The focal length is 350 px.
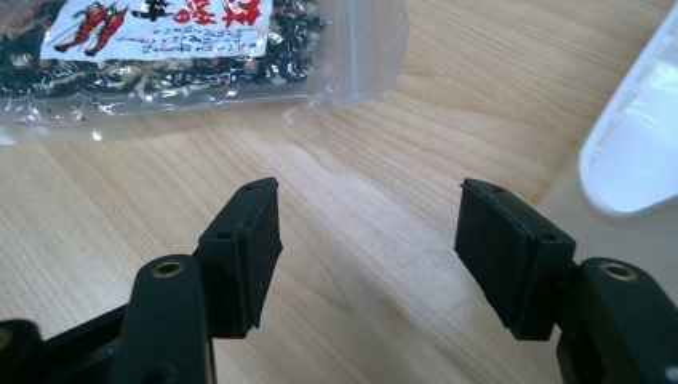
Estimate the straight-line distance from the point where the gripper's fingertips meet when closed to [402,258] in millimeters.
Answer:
42

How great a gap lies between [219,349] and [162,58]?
146 mm

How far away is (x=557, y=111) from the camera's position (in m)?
0.18

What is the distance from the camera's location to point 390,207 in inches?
6.13

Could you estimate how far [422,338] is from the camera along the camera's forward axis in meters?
0.13

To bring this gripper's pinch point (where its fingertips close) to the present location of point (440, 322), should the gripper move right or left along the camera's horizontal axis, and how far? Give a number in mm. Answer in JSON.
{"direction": "right", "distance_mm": 30}

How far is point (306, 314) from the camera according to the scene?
0.438ft

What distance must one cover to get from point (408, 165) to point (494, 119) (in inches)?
2.22

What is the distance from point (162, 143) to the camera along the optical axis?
0.563ft

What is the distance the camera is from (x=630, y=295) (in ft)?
0.20

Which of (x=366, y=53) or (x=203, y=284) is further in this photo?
(x=366, y=53)

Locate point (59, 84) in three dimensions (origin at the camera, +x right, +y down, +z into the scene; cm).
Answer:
(-14.1, -5.4, 17.4)

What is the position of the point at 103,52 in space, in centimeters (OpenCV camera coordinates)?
(-12.4, -7.4, 18.1)

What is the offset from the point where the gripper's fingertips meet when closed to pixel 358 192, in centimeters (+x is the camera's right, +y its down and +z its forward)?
(0.1, -0.6, 4.7)

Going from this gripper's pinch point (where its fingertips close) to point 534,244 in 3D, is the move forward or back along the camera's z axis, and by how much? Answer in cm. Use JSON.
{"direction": "back", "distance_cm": 4.1}

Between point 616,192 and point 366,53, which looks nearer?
point 616,192

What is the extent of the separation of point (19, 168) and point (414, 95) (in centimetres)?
19.8

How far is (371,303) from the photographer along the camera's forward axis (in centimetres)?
13.6

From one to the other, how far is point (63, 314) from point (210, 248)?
107 millimetres

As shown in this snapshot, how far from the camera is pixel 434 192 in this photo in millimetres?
160

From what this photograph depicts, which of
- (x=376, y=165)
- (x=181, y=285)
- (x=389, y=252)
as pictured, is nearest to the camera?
(x=181, y=285)

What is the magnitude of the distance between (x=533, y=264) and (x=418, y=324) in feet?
0.23

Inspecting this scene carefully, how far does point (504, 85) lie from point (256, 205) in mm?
168

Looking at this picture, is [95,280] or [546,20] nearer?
[95,280]

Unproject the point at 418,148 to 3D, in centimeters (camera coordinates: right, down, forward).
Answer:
(3.9, -2.2, 17.1)

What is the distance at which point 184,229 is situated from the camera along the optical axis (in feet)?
0.49

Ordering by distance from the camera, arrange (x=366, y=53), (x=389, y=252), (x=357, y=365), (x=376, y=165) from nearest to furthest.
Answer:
1. (x=357, y=365)
2. (x=389, y=252)
3. (x=376, y=165)
4. (x=366, y=53)
